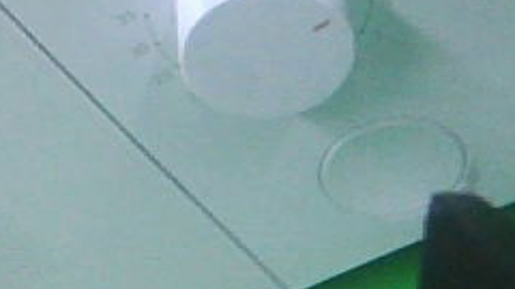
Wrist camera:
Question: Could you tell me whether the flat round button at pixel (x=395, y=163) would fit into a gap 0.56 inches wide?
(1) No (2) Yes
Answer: 1

